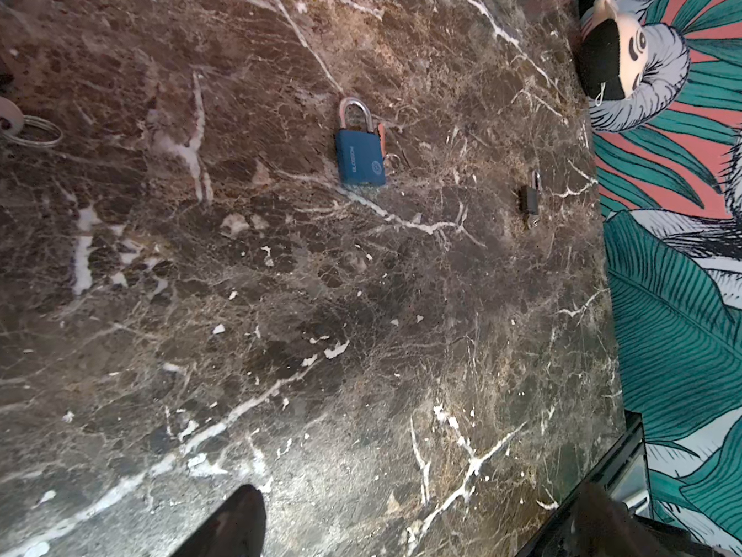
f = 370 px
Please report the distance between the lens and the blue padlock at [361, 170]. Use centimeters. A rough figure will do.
28 cm

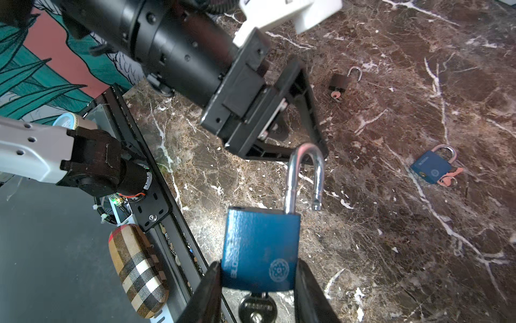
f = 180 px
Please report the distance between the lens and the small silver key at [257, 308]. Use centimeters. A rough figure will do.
8 cm

